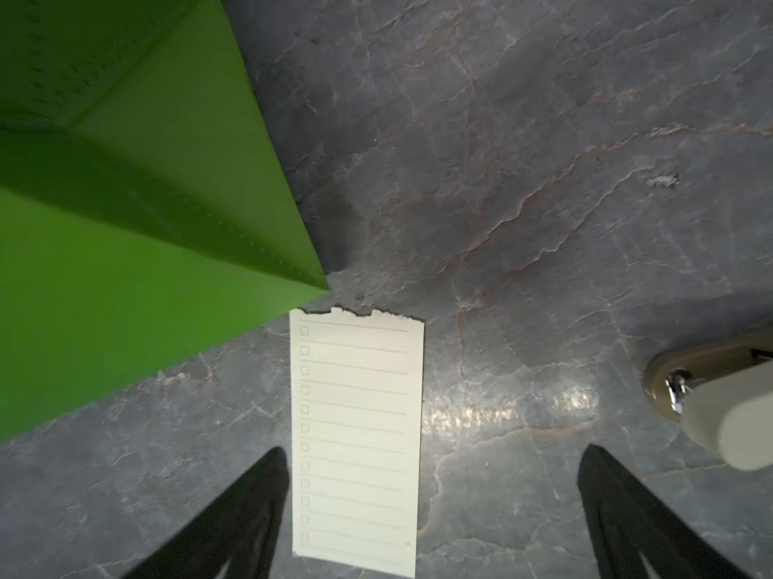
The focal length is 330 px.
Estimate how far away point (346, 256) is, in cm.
16.0
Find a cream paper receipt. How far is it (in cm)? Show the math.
Position in the image: (357, 358)
Edge pixels: (292, 440), (419, 444)
Apparent size = √((419 - 292)² + (444 - 440)²) = 127 px
True size ≈ 6.9 cm
Depth = focal length × true size / apparent size = 330 × 6.9 / 127 = 17.9 cm
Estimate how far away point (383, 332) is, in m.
0.161
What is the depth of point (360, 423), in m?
0.168
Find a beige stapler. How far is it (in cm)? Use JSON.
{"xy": [765, 394], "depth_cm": 10.7}
